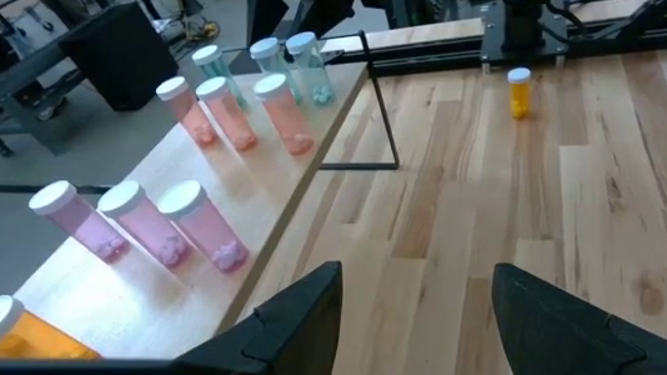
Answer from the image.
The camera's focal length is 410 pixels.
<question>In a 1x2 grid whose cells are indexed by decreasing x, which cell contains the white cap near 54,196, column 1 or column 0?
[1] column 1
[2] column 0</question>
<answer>[1] column 1</answer>
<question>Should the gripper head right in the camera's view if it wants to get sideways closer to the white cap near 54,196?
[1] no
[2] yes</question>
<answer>[1] no</answer>
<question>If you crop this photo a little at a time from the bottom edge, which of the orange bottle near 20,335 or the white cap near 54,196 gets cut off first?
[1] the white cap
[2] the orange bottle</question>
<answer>[2] the orange bottle</answer>
